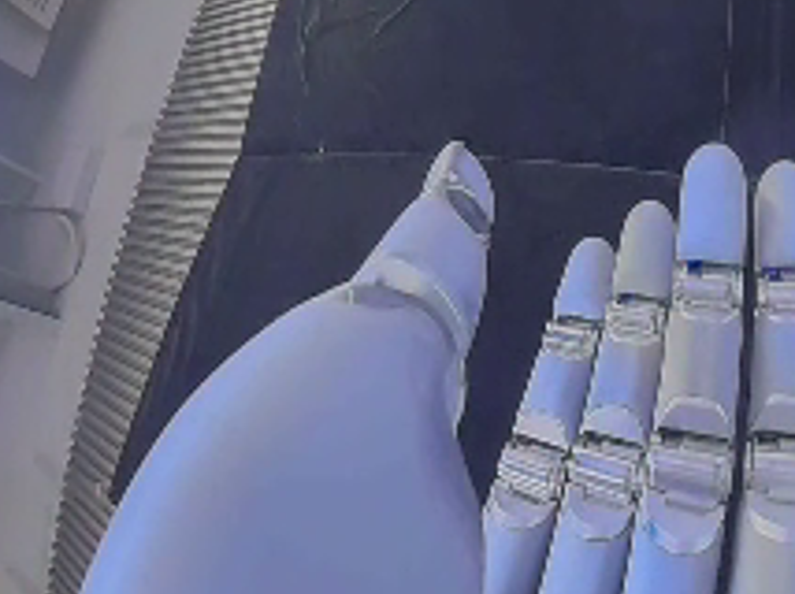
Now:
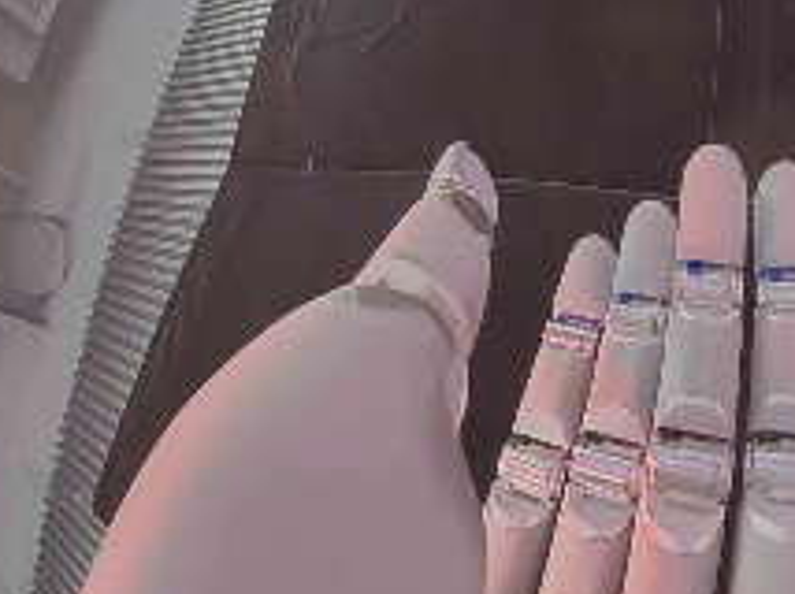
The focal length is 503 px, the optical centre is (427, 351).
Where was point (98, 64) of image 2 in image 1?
[106, 57]
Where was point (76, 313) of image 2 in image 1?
[89, 305]
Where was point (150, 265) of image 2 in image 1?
[162, 254]
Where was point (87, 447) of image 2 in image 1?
[102, 436]
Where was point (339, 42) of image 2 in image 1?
[349, 27]
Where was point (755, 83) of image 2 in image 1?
[767, 60]
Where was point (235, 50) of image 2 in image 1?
[244, 37]
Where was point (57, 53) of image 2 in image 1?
[65, 47]
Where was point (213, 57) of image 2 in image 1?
[221, 45]
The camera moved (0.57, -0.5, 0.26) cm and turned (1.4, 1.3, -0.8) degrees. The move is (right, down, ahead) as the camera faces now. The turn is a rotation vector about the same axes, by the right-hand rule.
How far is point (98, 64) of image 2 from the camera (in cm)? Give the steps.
Match in image 1: (106, 57)
Lens distortion: too large to triangulate
Estimated depth ≈ 175.8 cm
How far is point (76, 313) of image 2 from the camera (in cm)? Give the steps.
Match in image 1: (89, 305)
Lens distortion: too large to triangulate
Estimated depth ≈ 159.5 cm
